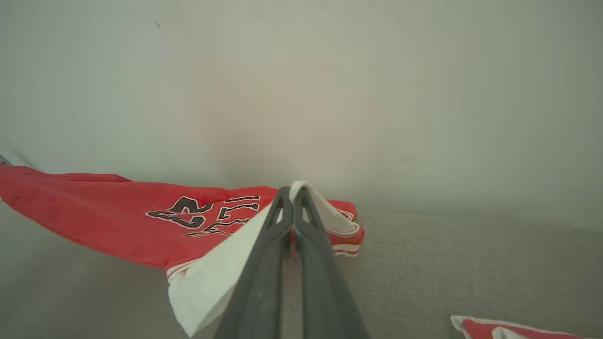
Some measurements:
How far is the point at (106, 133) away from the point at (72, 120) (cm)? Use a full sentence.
Going straight from the point at (106, 133) to the point at (72, 120) covers 10.3 cm.

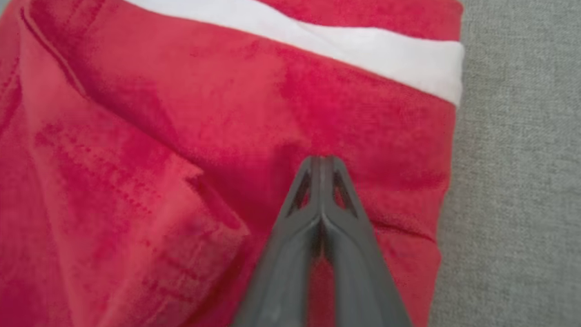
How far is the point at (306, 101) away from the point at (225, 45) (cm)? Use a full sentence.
Going straight from the point at (306, 101) to the point at (225, 45) covers 3.3 cm.

